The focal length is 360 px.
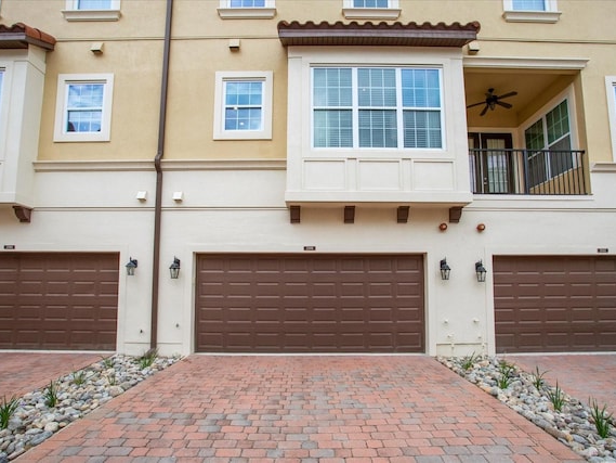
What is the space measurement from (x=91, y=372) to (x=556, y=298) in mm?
8878

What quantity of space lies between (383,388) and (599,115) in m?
7.24

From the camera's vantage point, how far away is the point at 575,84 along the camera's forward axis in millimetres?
7714

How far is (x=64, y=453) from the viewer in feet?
11.5

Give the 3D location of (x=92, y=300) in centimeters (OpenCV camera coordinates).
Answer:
(-439, 141, 731)

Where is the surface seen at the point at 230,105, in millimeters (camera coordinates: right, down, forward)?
(-1649, -2667, 7591)

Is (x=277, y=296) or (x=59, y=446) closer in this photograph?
(x=59, y=446)

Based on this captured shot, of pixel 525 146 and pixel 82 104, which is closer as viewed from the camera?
pixel 82 104

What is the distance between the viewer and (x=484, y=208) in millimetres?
7283

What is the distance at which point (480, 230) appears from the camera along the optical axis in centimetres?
723

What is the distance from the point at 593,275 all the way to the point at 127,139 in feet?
33.1

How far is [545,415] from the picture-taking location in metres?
4.29

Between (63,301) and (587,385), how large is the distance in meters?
9.52

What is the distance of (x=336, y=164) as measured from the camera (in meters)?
6.93

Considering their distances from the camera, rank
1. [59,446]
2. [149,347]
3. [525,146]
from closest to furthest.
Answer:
[59,446] < [149,347] < [525,146]

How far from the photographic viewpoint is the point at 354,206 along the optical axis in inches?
278

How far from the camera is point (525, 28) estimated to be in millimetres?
7722

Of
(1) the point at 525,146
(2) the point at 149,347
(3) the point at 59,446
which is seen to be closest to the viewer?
(3) the point at 59,446

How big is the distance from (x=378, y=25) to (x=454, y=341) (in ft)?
20.8

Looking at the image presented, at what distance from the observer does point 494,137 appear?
979cm

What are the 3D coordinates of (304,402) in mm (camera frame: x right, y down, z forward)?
(-40, 2259, 4720)

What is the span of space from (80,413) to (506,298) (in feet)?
24.5
